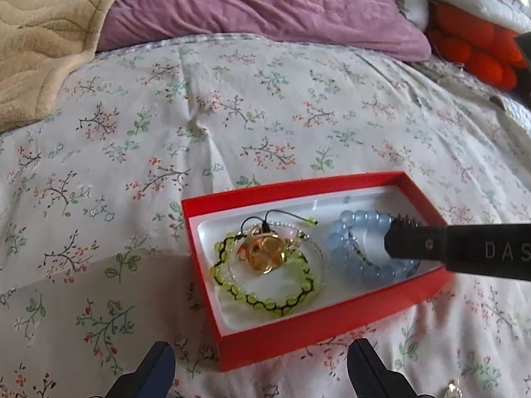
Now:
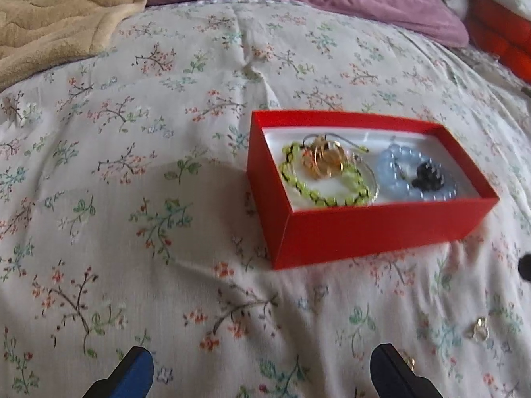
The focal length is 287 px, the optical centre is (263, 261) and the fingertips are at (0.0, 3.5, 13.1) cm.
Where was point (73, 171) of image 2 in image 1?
[22, 263]
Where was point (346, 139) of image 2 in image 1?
[292, 213]
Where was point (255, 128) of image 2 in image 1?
[187, 220]
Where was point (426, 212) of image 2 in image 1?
[381, 294]
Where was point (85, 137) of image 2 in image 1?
[31, 222]
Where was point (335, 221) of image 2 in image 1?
[271, 331]
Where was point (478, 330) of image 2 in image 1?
[449, 396]
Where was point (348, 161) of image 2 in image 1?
[293, 245]
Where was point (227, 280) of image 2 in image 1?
[173, 391]
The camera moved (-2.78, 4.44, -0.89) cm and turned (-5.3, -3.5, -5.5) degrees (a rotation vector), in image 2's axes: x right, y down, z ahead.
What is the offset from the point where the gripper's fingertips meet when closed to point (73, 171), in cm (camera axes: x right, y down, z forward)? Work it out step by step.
In image 1: (22, 263)
Lens distortion: too large to triangulate
Depth: about 20.5 cm
Right of the camera: about -16.9 cm
Down from the camera: about -8.1 cm
From the fingertips = (right, down, depth) - fingertips = (-16.9, -8.1, 20.5) - (0.0, 3.5, 13.1) = (-16.9, -11.6, 7.4) cm
If I closed now, would that point be between the fingertips? no
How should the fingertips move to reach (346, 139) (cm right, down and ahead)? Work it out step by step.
In image 1: (292, 213)
Lens distortion: too large to triangulate
Depth: about 19.6 cm
Right of the camera: about 6.3 cm
Down from the camera: about -9.2 cm
From the fingertips = (right, down, depth) - fingertips = (6.3, -9.2, 19.6) - (0.0, 3.5, 13.1) = (6.3, -12.7, 6.5) cm
If I closed now, would that point be between the fingertips? no
